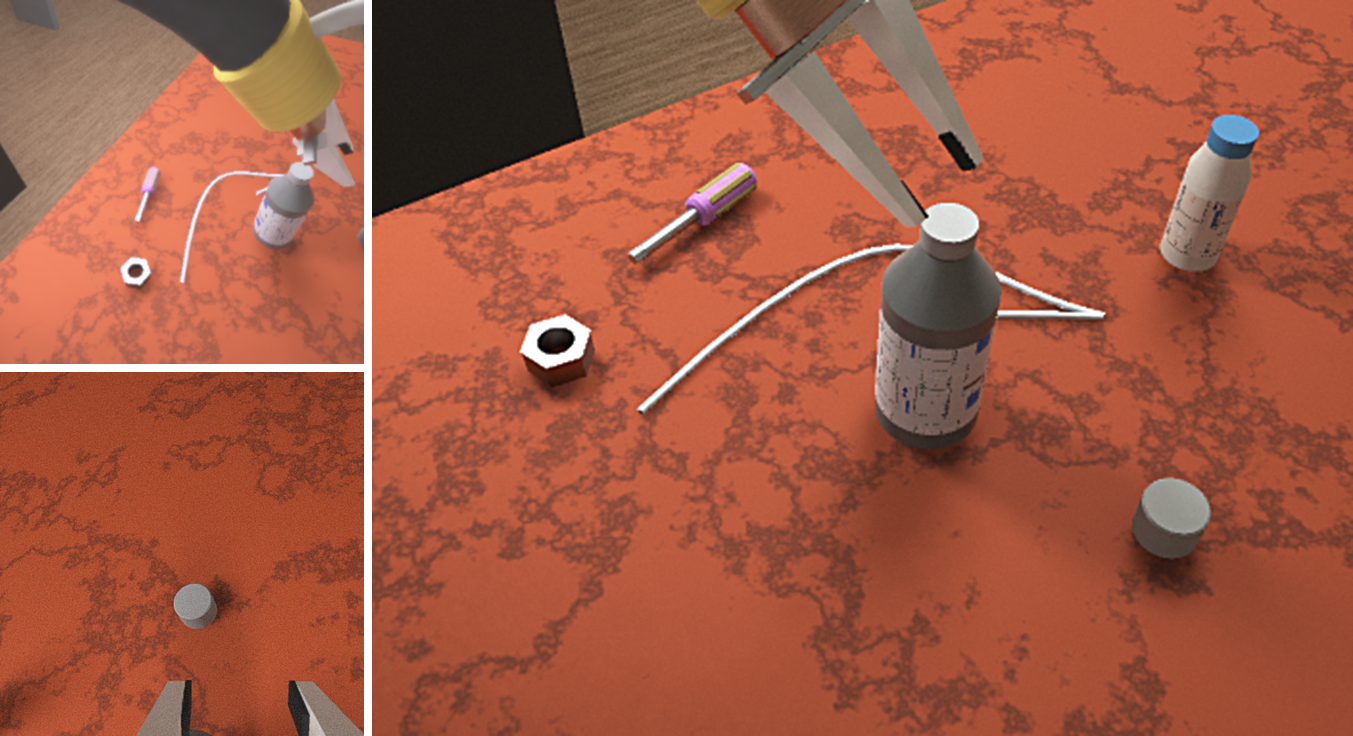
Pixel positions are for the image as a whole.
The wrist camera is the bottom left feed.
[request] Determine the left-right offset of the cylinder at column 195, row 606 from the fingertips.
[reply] 24 mm left.
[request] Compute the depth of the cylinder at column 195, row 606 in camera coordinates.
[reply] 371 mm from the camera.
